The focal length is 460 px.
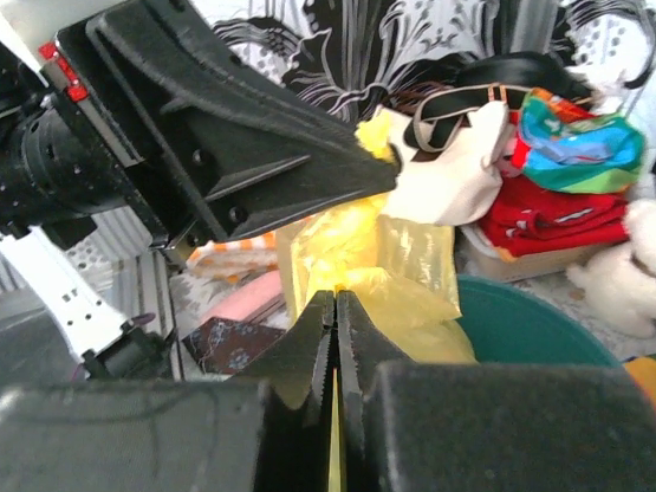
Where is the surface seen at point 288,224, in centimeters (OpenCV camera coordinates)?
(-1.4, -0.8, 17.1)

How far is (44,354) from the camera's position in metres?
0.702

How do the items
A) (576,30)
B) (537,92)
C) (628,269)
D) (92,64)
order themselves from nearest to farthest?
(92,64) → (628,269) → (537,92) → (576,30)

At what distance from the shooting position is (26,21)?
14.8 cm

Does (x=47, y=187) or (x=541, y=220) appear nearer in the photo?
(x=47, y=187)

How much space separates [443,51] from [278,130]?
765mm

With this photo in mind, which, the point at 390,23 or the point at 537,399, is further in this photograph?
the point at 390,23

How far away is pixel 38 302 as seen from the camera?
76.8 centimetres

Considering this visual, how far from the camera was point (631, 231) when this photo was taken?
59.8 centimetres

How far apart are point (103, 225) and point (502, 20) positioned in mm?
798

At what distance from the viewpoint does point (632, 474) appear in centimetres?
3.0

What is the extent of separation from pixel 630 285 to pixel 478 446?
0.699 meters

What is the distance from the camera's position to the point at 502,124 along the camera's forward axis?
0.668m

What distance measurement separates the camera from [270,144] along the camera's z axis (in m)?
0.157

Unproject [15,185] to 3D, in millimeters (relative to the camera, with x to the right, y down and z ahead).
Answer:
(-141, -28, 207)

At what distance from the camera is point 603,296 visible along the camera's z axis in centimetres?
64.7

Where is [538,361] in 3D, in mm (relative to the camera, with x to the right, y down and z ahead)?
(175, 96, 379)

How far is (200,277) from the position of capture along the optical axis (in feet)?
2.482

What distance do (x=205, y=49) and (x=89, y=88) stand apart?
0.128 feet

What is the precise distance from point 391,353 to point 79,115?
0.129m

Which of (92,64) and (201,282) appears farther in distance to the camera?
(201,282)

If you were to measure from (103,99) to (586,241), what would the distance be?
0.646m

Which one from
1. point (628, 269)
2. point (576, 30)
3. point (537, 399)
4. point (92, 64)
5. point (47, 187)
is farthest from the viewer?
point (576, 30)
